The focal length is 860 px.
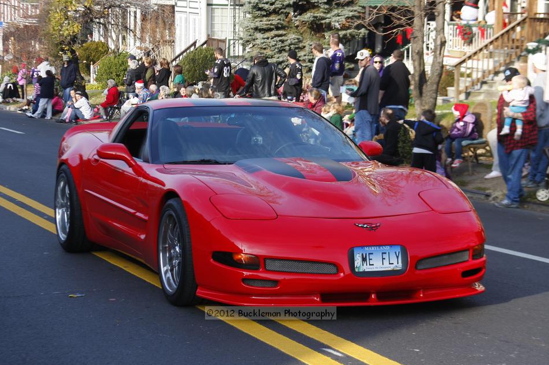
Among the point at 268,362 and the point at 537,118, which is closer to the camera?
the point at 268,362

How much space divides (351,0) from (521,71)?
1159cm

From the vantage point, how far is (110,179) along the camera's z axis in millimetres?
7010

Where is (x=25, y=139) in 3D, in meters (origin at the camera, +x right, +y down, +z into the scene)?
(-5.77, -0.99, 19.98)

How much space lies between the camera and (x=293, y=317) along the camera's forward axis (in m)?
5.52

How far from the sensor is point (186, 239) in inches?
220

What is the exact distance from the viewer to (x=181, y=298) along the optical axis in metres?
5.71

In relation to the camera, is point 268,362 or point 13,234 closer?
point 268,362

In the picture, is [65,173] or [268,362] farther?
[65,173]

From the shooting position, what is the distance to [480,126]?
15364 mm

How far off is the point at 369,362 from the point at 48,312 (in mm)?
2308

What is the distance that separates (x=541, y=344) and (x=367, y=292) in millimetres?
1070

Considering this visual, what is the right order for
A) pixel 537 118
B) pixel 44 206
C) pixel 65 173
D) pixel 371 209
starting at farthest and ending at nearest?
pixel 537 118, pixel 44 206, pixel 65 173, pixel 371 209

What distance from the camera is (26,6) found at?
64.5 m

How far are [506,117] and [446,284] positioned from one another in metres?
6.38

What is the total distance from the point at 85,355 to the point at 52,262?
8.71 ft

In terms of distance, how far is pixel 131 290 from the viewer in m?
6.34

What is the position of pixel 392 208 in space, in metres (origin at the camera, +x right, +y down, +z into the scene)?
(0.77, 0.17, 5.64)

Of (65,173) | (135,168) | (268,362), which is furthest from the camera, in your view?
(65,173)

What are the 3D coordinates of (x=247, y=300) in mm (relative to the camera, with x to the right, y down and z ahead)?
(-167, 729, 5333)

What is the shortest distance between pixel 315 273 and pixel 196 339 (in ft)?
2.69

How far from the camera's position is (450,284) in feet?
18.3

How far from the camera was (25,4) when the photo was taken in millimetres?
64157
